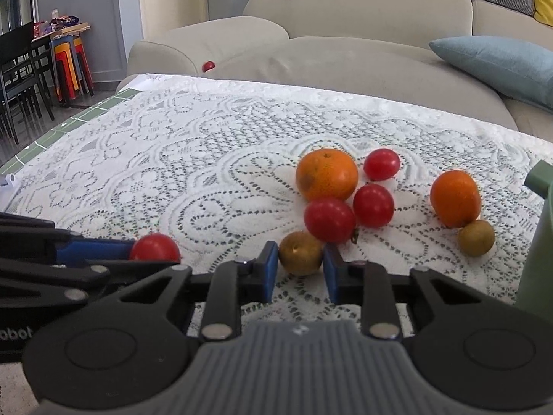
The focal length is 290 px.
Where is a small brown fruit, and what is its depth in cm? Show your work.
Location: (300, 252)
Endpoints: (301, 230), (301, 276)
Size in pixels = 276 - 230 = 46 px
Actual size ≈ 2.7 cm
Distance from the camera = focal length × actual size / size in pixels = 290 × 2.7 / 46 = 17.0 cm
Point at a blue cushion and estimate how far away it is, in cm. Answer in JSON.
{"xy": [519, 73], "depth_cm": 45.9}
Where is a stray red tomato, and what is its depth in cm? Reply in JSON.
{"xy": [208, 66], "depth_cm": 69.2}
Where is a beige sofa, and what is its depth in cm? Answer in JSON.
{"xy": [343, 20], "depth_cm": 102.3}
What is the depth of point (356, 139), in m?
0.316
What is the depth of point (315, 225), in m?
0.182
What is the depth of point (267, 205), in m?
0.225
